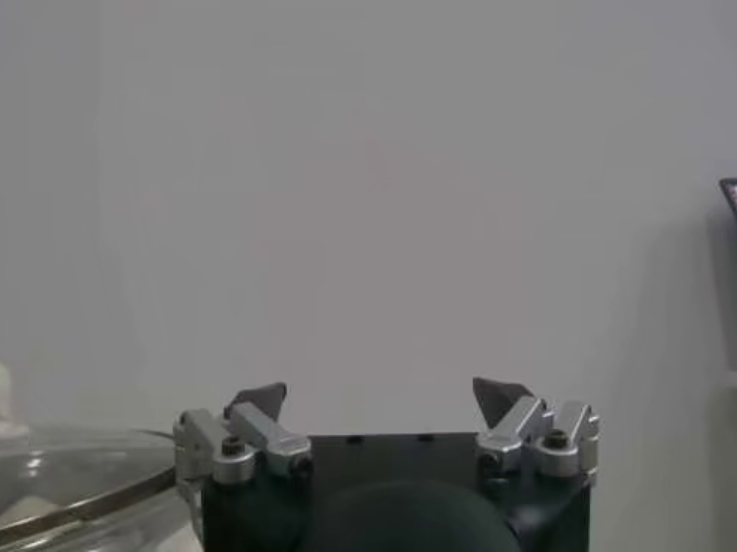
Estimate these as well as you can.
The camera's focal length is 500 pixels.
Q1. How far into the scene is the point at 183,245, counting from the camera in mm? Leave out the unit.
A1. 625

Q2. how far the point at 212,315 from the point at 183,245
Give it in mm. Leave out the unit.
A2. 97

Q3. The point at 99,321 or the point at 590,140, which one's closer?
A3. point at 99,321

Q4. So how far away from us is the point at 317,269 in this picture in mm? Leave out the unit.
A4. 639

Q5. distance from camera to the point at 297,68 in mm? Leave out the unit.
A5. 666

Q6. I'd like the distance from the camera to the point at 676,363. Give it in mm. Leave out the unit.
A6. 676

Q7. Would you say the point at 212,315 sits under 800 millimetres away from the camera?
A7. Yes

